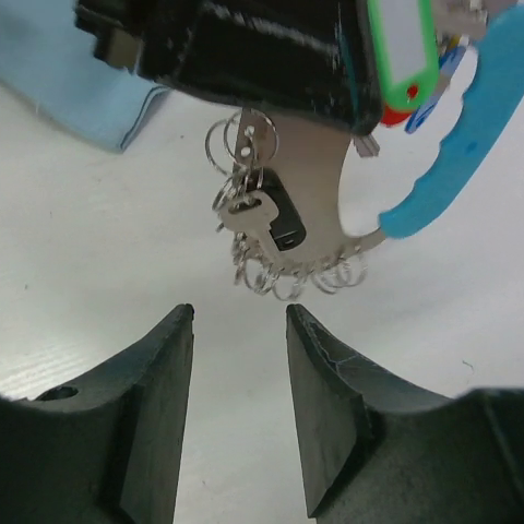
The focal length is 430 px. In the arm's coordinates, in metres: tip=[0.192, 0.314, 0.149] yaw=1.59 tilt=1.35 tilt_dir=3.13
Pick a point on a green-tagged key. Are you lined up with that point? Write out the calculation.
Green-tagged key: at (402, 22)
Going straight down, the gripper lands at: (213, 385)
Error right in the picture ≈ 0.044 m
Error up in the picture ≈ 0.077 m
Picture right, in the arm's axes = (cos(yaw), sin(yaw)) = (cos(1.59), sin(1.59)) = (-0.019, 1.000)
Picture up, in the arm's axes = (-sin(yaw), cos(yaw)) = (-1.000, -0.019)
Move = error right * picture right + error up * picture up = 0.044 * (-0.019, 1.000) + 0.077 * (-1.000, -0.019) = (-0.078, 0.043) m
Goal = tip + move = (0.192, 0.314) + (-0.078, 0.043) = (0.114, 0.357) m
Length of the move = sqrt((-0.078)^2 + 0.043^2) = 0.089 m
Lined up (within 0.02 m)? 0.089 >= 0.02, so no
